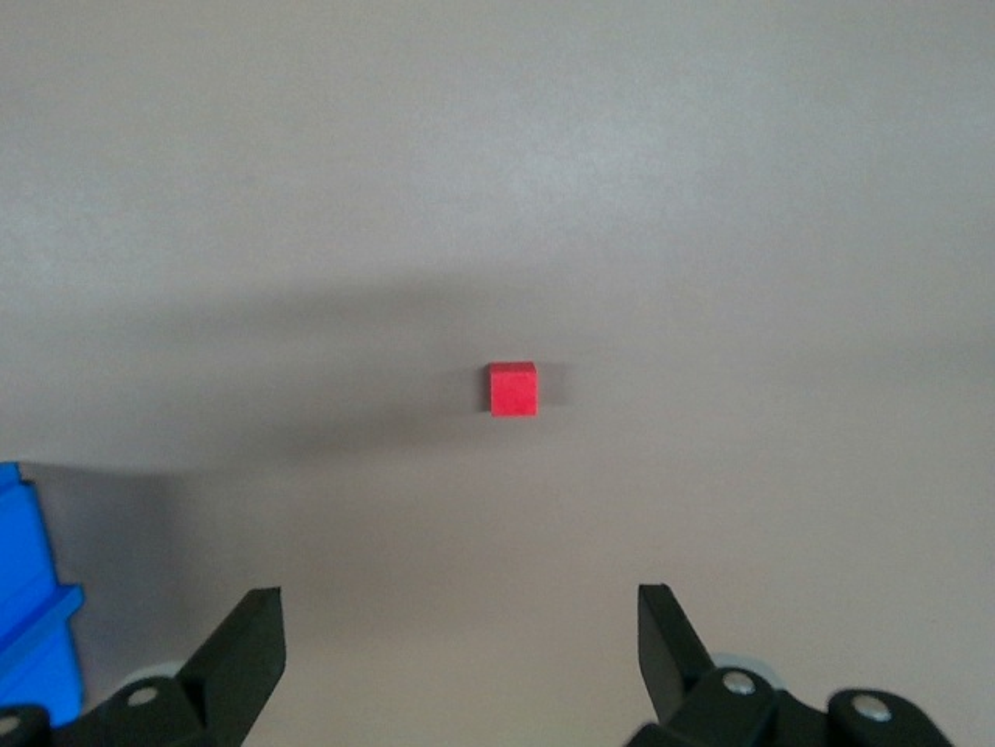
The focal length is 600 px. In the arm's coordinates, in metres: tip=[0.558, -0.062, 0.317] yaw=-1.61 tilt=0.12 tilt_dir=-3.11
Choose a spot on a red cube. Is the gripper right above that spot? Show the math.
Red cube: pixel (513, 380)
Going straight down, the gripper lands at: (479, 356)
Offset right in the image ≈ 0.025 m
Offset up in the image ≈ -0.012 m
Image right, in the arm's axes = (cos(yaw), sin(yaw)) = (cos(-1.61), sin(-1.61)) = (-0.039, -0.999)
Image up, in the arm's axes = (-sin(yaw), cos(yaw)) = (0.999, -0.039)
Move = offset right · image right + offset up · image up = 0.025 · (-0.039, -0.999) + (-0.012) · (0.999, -0.039) = (-0.013, -0.025) m
Target = tip + move = (0.558, -0.062) + (-0.013, -0.025) = (0.545, -0.087) m
Length of the move = √((-0.013)² + (-0.025)²) = 0.028 m
Lined up (within 0.02 m)? 0.028 ≥ 0.02, so no
